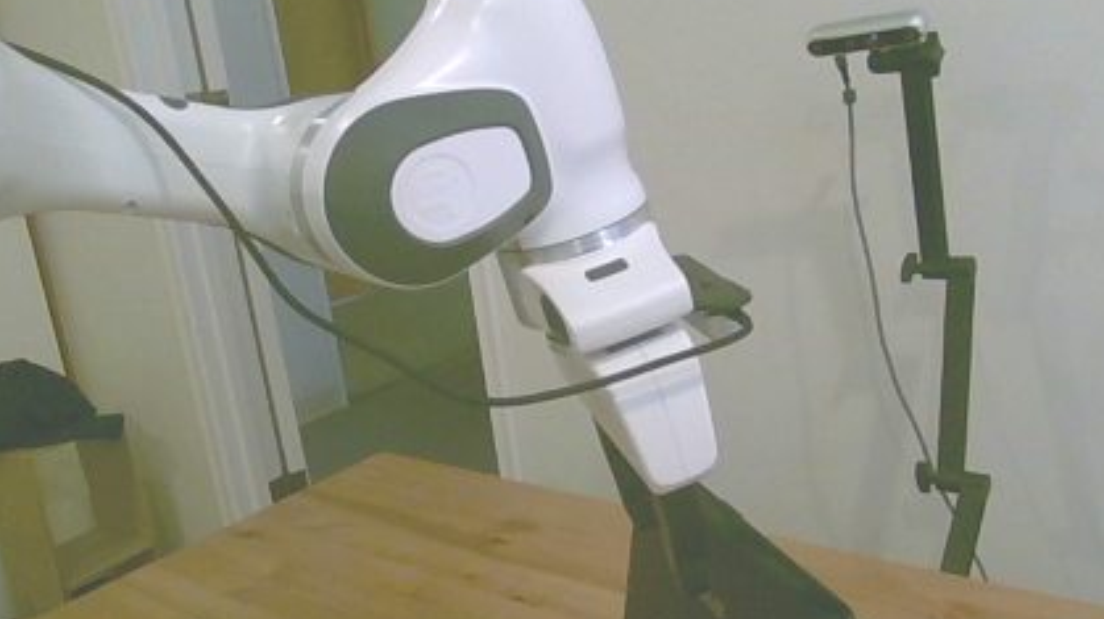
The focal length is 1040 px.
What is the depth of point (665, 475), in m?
0.506
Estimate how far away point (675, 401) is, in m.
0.500
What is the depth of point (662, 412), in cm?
49.9
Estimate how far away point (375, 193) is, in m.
0.454
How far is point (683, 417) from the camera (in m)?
0.501
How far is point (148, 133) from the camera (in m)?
0.512
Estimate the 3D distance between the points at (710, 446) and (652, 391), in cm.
4.2
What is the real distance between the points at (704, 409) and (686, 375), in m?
0.020
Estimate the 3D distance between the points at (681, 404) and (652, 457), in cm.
2.9
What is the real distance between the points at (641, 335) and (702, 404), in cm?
4.5
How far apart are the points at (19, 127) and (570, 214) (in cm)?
24.8
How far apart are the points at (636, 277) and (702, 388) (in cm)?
6.3
